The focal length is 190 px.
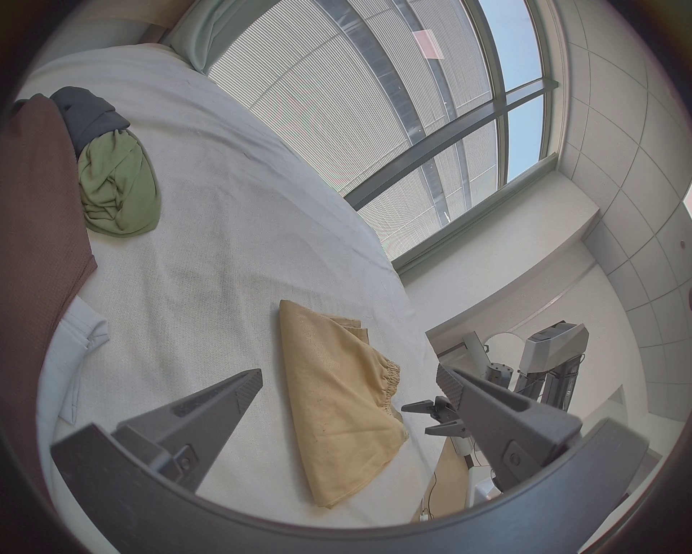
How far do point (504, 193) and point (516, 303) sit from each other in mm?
1353

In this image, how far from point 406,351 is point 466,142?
1750 mm

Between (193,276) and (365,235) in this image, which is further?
(365,235)

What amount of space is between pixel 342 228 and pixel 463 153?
147.5 centimetres

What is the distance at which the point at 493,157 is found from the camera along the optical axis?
4.585 ft

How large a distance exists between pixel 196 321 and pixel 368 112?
1.386m

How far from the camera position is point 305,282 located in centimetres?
33.9

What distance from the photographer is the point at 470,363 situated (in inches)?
77.64

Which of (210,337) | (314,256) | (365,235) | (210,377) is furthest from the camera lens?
(365,235)

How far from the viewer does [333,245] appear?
0.562 metres

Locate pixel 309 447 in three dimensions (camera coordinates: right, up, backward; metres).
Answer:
(-0.036, -0.166, -0.140)

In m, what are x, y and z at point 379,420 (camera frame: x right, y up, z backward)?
(0.044, -0.187, -0.204)

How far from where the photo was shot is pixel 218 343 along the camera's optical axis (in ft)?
0.517

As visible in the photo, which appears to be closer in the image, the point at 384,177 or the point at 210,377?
the point at 210,377

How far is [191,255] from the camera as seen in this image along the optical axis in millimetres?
176

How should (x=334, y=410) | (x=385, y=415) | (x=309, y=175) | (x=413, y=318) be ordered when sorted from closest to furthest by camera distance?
(x=334, y=410), (x=385, y=415), (x=309, y=175), (x=413, y=318)

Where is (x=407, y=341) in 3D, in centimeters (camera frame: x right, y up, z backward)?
(22.5, -23.7, -64.9)

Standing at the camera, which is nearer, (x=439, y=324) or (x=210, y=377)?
(x=210, y=377)

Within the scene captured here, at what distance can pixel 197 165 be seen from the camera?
0.766 feet

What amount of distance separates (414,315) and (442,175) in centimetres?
129.1

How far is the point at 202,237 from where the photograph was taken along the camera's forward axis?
19.8 cm

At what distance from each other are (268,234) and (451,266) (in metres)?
2.047

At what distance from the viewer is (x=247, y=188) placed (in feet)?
1.092
